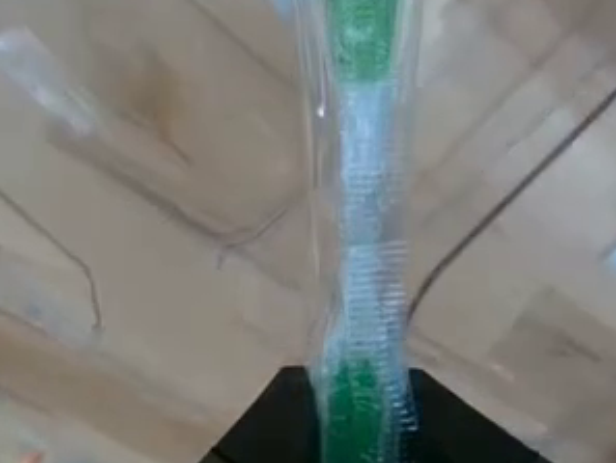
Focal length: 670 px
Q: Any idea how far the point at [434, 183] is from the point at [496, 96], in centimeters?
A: 4.1
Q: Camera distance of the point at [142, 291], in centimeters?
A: 28.9
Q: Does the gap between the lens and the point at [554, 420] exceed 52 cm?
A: nope
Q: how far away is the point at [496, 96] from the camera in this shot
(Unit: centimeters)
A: 27.2
